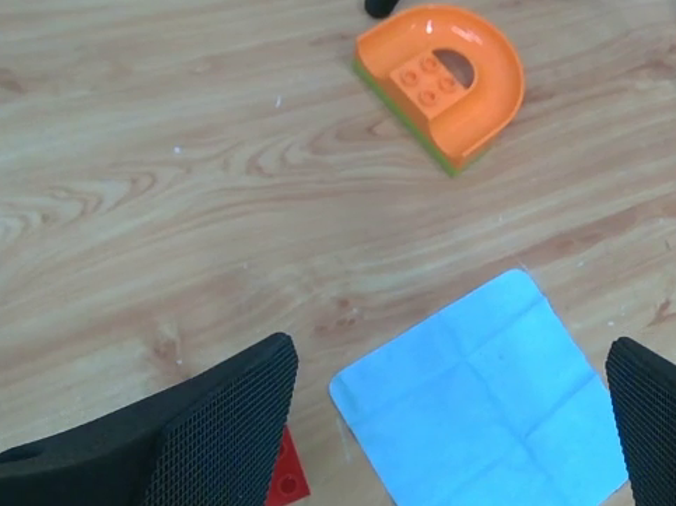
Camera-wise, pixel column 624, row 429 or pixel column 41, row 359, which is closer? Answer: pixel column 624, row 429
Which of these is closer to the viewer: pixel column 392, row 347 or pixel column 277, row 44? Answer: pixel column 392, row 347
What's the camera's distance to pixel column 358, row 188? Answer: about 36.1 centimeters
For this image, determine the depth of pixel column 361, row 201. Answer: about 35.7 centimeters
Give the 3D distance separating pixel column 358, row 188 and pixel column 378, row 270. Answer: about 5.2 centimeters
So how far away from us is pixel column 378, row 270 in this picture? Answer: about 34.4 centimeters
